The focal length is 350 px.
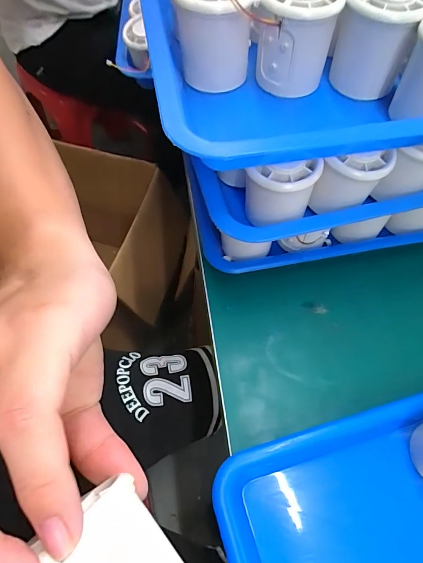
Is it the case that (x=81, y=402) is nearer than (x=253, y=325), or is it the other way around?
(x=81, y=402)

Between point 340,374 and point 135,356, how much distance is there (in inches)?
12.29

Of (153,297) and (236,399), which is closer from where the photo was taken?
(236,399)

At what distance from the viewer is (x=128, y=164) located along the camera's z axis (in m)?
0.87

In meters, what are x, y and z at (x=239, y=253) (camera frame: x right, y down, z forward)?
(0.029, -0.026, 0.350)

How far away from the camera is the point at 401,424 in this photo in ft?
0.86

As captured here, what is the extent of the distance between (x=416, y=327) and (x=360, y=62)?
239 millimetres

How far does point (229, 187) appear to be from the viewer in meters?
0.33

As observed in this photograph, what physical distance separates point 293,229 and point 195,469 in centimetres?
83.1

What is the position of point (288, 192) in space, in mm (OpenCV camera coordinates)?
(57, -63, 260)

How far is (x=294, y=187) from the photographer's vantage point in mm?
256

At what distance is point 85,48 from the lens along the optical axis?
0.94 meters

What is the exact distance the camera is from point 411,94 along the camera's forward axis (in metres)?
0.26

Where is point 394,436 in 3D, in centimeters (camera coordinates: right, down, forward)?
(14.7, 12.5, 26.5)

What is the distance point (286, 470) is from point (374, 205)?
0.22m

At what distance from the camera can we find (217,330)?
322 mm

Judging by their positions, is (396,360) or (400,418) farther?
(396,360)

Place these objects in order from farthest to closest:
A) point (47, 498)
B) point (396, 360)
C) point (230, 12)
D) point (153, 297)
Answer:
point (153, 297) > point (396, 360) > point (230, 12) > point (47, 498)

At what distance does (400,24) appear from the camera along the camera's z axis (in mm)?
245

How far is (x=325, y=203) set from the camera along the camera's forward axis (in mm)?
298

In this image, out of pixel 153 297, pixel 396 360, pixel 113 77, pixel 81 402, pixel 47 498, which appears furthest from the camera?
pixel 113 77

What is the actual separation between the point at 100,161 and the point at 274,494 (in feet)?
2.72

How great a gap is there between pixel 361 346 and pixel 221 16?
0.28 meters
